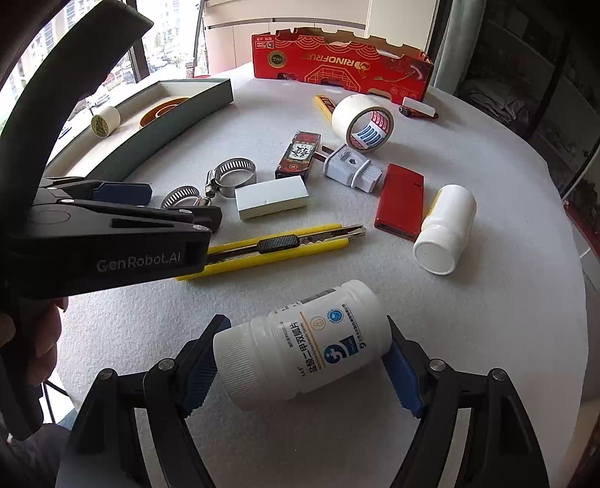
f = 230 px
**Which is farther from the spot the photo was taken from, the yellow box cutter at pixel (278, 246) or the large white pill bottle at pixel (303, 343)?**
The yellow box cutter

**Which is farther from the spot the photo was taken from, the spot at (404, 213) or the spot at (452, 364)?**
The spot at (404, 213)

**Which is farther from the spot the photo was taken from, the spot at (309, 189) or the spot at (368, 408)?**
The spot at (309, 189)

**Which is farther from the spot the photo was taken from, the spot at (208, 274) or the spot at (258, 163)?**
The spot at (258, 163)

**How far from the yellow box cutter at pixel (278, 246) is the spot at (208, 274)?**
Roughly 0.045 meters

